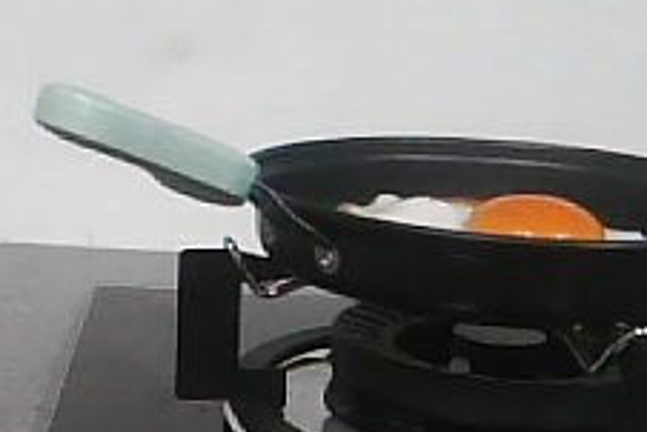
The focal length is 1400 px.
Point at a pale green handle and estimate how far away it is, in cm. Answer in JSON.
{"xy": [141, 138], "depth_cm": 35.5}
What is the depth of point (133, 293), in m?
0.636
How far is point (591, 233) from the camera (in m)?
0.432
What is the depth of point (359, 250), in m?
0.382
